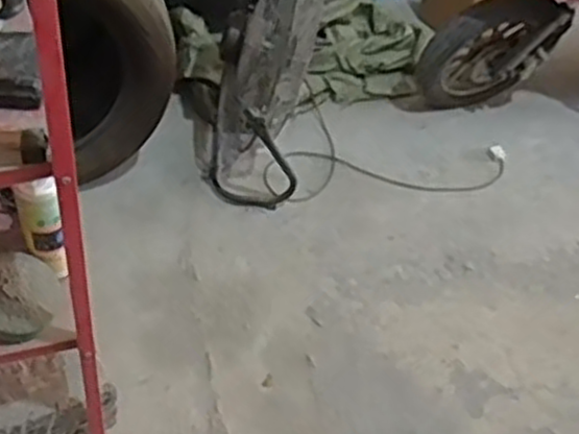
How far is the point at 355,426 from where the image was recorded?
5.234 ft

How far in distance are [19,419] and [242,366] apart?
0.535 meters

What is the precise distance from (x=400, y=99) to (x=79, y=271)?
148.7 cm

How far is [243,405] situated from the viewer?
160.2 cm

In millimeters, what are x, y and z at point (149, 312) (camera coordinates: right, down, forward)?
(-316, 214, 1703)

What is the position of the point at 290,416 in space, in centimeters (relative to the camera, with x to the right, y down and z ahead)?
(-0.2, 41.5, 160.0)

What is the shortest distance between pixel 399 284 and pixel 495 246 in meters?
0.277

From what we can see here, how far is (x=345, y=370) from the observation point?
1676 millimetres

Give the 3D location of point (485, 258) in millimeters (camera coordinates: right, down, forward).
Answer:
(442, 108, 1965)

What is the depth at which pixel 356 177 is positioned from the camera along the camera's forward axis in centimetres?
211.6

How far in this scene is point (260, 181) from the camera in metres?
2.075

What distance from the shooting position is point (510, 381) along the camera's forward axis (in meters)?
1.719

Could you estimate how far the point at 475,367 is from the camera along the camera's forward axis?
1723 millimetres

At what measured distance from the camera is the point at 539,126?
2.300 metres

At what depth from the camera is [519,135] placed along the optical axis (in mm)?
2260

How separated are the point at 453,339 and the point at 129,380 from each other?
2.317 ft

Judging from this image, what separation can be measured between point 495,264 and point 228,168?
693mm
